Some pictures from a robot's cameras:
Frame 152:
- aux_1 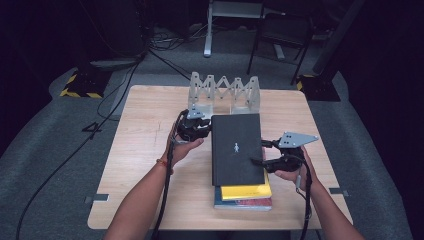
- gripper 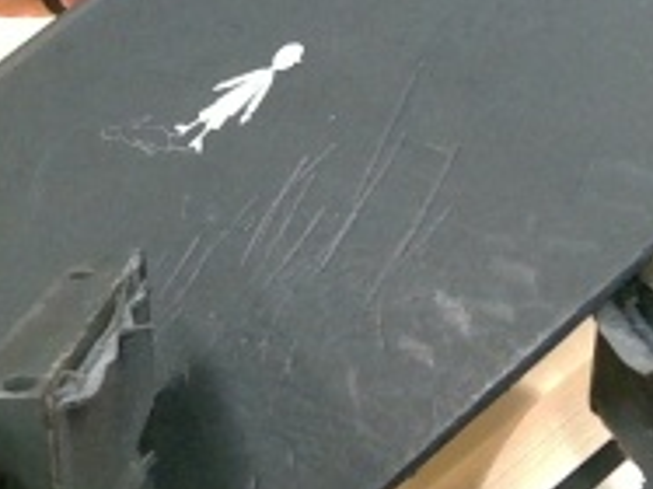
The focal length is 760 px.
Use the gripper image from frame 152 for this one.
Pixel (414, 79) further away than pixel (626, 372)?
yep

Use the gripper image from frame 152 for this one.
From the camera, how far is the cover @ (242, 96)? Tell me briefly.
That's 12.8 cm.

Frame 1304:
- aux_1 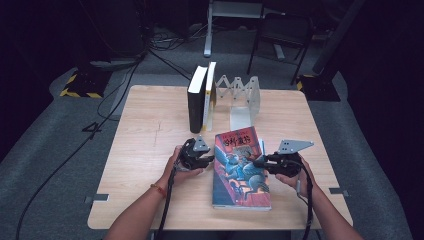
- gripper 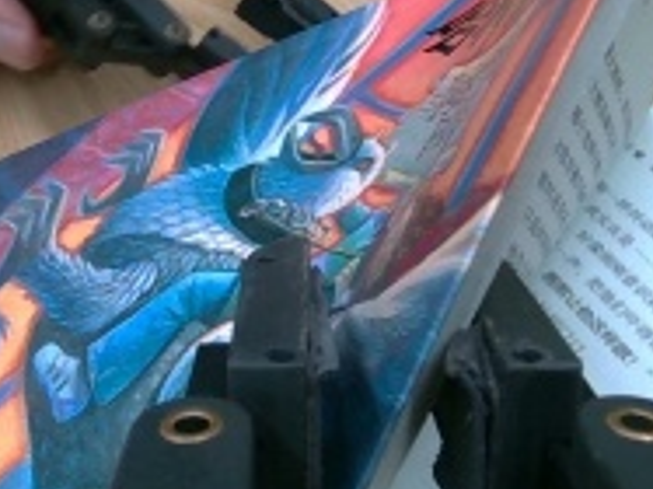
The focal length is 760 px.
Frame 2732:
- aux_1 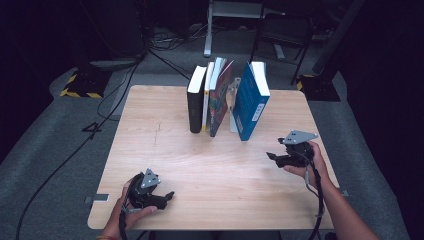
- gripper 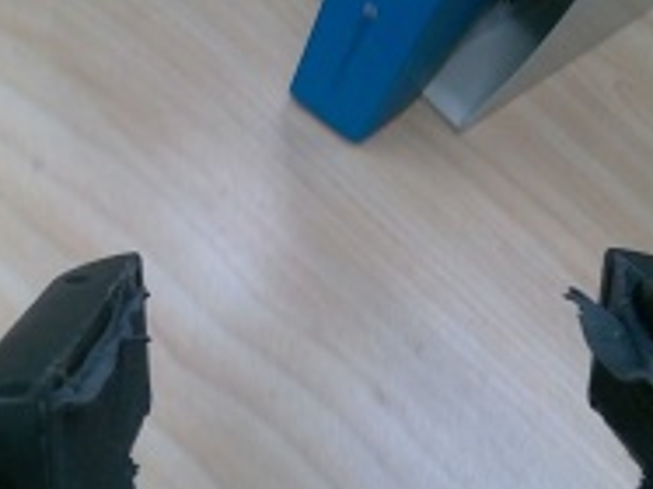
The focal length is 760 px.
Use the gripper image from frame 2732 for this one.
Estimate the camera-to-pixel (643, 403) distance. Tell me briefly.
Estimated at 8.6 cm.

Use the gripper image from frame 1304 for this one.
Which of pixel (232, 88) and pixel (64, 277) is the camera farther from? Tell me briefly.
Looks like pixel (232, 88).

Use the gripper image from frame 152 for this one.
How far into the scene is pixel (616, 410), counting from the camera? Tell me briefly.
That's 8.7 cm.

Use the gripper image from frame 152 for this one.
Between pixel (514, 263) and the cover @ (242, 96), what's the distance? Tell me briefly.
Best guess: 6.0 cm.

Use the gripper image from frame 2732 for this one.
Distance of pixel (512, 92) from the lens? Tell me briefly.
I'd estimate 25.4 cm.

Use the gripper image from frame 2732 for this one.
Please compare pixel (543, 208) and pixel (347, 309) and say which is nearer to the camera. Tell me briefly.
Should be pixel (347, 309).

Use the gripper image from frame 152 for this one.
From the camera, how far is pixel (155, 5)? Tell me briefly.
It's about 16.1 cm away.

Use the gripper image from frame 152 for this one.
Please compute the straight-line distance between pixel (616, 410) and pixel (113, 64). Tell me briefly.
Straight line: 11.5 cm.

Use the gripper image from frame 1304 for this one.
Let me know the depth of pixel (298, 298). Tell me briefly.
I'd say 8.9 cm.

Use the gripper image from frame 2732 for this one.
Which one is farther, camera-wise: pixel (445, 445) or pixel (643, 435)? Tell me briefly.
I'd go with pixel (445, 445).

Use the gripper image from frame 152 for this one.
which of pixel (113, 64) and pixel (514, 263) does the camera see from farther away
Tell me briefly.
Pixel (113, 64) is further away.

